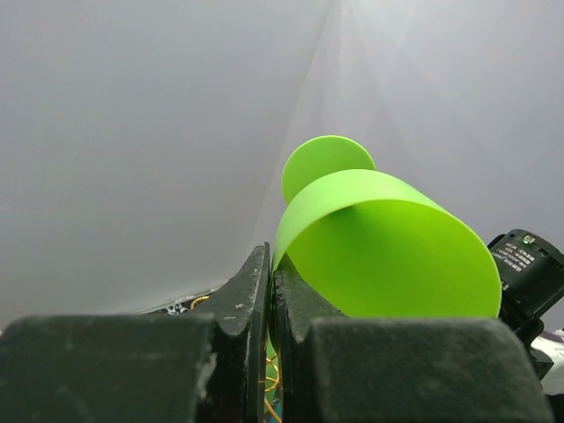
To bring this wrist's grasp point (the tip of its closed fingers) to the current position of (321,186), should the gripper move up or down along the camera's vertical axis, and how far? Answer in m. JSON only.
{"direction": "up", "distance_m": 0.031}

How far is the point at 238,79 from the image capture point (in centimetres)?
83.5

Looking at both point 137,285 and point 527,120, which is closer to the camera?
point 527,120

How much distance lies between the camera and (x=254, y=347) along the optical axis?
0.071 metres

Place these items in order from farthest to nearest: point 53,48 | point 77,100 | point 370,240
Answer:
point 77,100, point 53,48, point 370,240

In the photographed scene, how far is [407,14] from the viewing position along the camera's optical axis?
777mm

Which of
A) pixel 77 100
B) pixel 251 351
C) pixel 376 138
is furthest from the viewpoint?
pixel 376 138

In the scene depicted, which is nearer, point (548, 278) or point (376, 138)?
point (548, 278)

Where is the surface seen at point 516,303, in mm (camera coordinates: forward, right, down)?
(268, 190, 71)

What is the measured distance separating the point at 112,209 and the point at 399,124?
2.223 feet

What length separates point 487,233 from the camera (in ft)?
2.313

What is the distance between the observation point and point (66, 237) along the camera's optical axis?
0.694 meters

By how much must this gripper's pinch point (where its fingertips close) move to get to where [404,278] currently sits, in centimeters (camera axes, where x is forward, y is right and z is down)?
(1.0, 6.1, 1.1)

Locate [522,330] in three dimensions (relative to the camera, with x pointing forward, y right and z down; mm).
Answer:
(282, 204, 96)

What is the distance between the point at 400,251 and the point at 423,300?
0.97 inches

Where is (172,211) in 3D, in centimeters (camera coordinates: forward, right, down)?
(86.9, -26.0, -0.7)

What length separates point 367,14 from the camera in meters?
0.845

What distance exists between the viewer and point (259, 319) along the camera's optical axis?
0.084 m

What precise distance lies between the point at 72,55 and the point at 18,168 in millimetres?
213

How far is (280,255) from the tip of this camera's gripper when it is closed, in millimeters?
32

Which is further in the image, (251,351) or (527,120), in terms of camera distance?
(527,120)

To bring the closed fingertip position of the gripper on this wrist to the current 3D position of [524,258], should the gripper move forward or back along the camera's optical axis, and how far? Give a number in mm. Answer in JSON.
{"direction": "forward", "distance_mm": 121}

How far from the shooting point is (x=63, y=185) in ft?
2.136

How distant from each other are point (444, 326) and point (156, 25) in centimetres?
75.7

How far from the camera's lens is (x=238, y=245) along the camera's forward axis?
1.127 meters

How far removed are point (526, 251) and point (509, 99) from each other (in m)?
0.531

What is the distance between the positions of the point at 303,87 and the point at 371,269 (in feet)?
2.984
